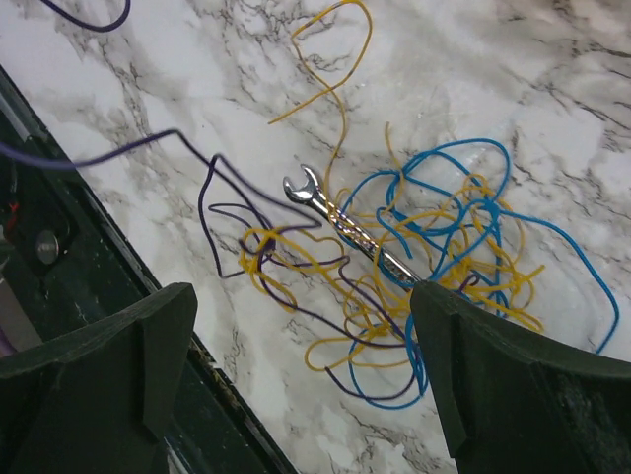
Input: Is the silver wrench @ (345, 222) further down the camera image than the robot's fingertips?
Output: nope
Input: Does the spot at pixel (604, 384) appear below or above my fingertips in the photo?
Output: below
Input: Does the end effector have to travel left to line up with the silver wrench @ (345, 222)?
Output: nope
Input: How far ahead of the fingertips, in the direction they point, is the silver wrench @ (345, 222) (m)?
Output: 0.082 meters
